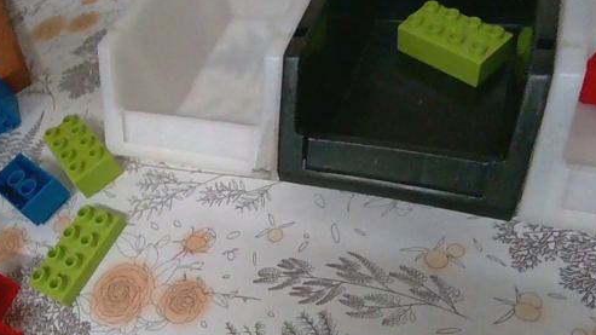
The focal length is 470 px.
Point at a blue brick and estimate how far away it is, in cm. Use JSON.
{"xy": [24, 183], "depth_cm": 32.3}
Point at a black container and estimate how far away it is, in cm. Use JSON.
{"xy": [376, 122], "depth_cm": 30.0}
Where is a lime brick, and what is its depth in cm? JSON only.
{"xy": [467, 47], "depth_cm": 28.7}
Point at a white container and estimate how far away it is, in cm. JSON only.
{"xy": [190, 59], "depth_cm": 35.4}
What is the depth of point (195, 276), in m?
0.276
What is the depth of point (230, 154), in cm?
27.2
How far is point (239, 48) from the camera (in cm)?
37.4
